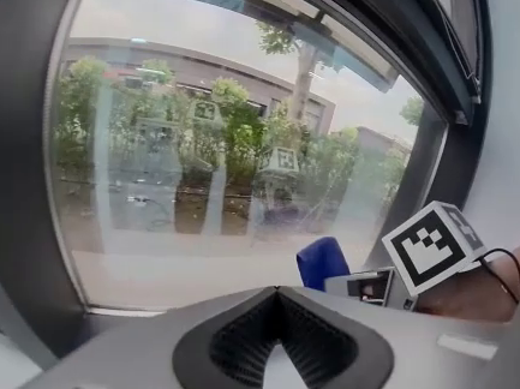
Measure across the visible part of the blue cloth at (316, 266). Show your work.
Real span ~ 7.0 cm
Opposite edges: (301, 274), (343, 253)
Span in pixels = sqrt((343 - 301)**2 + (274 - 253)**2) = 47 px
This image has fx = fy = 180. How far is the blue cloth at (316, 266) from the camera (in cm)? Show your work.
Distance from the camera = focal length * real span / span in pixels = 180 * 7.0 / 47 = 26.8 cm
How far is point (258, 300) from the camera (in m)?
0.090
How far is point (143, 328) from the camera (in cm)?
5.4
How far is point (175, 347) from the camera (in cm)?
4.7
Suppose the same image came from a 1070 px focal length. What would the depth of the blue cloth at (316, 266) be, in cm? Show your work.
Distance from the camera = focal length * real span / span in pixels = 1070 * 7.0 / 47 = 159.4 cm
